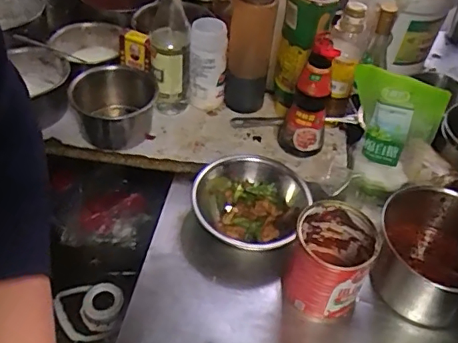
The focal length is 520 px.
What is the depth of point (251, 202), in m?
0.724
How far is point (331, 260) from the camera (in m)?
0.622
